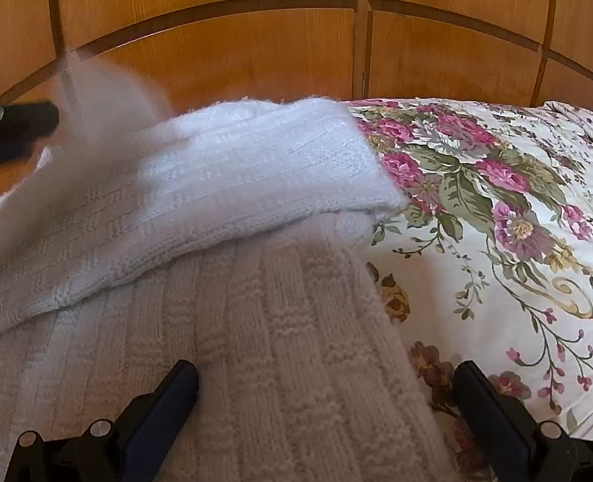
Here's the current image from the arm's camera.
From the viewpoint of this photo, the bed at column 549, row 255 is 0.14 metres away.
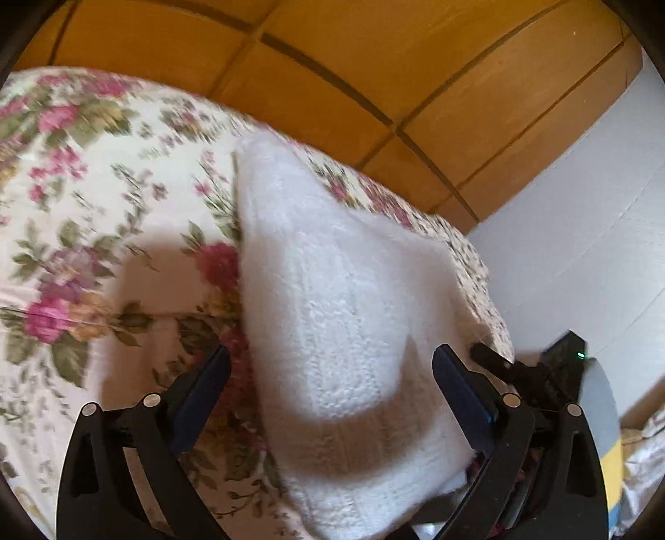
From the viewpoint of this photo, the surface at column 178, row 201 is 0.16 metres away.
